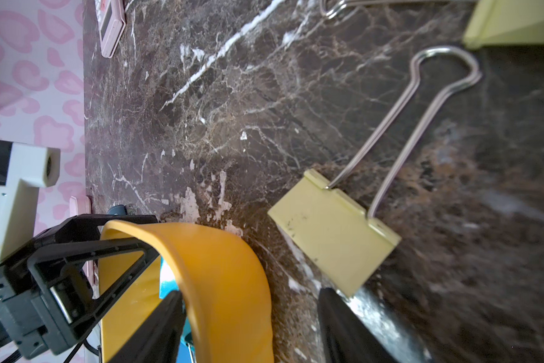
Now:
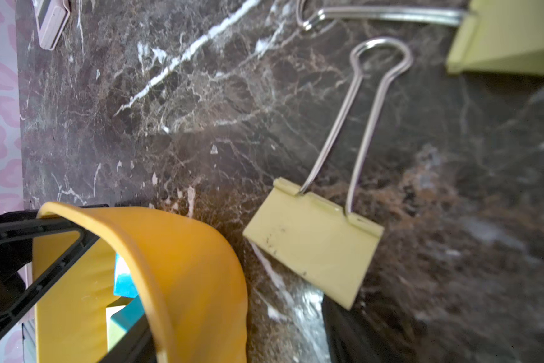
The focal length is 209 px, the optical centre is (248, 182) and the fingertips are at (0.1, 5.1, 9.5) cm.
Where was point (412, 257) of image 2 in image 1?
[428, 231]
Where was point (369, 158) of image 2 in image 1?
[387, 136]
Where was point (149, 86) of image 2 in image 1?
[189, 82]
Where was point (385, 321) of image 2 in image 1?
[400, 293]
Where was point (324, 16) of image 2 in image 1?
[345, 4]
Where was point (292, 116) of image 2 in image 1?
[314, 101]
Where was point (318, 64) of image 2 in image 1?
[340, 50]
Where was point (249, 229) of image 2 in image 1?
[273, 211]
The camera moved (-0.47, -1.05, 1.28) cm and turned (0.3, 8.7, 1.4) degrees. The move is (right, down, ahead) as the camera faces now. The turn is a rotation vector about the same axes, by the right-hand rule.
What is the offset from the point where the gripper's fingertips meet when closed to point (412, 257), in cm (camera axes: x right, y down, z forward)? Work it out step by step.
Same point in image 1: (428, 231)
Lens distortion: small
With the camera's turn undone = (428, 231) rotated by (-0.3, -8.7, -1.4) degrees = (380, 223)
Shift in y = 223 - 257 = -34 px
Pixels from centre = 223 - 182 = 41 px
Depth = (focal length × move down - pixels from centre × move ahead) / shift = (209 × (-1.05) - 41 × 1.28) / (-34) = (-219.45 - 52.48) / (-34) = -271.93 / (-34) = 8.0 cm
Right of the camera ≈ 6.3 cm
Down from the camera ≈ 2.7 cm
Offset = (right, down, depth) - fingertips = (6.3, 2.7, 8.0) - (0.1, 5.1, 9.5) = (6.2, -2.4, -1.5) cm
Between the fingers? no
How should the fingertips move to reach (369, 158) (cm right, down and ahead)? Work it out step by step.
Same point in image 1: (387, 136)
Lens distortion: small
With the camera's turn undone = (387, 136) rotated by (-0.3, -8.7, -1.4) degrees = (344, 138)
Shift in x = 344 - 369 = -25 px
Pixels from centre = 344 - 248 = 96 px
Depth = (focal length × move right - pixels from centre × move ahead) / shift = (209 × (-0.47) - 96 × 1.28) / (-25) = (-98.23 - 122.88) / (-25) = -221.11 / (-25) = 8.8 cm
Right of the camera = (x - centre x) × depth / focal length = (369 - 248) × 8.8 / 209 = 5.1 cm
Down from the camera = (y - centre y) × depth / focal length = (158 - 182) × 8.8 / 209 = -1.0 cm
Offset = (right, down, depth) - fingertips = (5.1, -1.0, 8.8) - (0.1, 5.1, 9.5) = (5.0, -6.1, -0.7) cm
Between the fingers? no
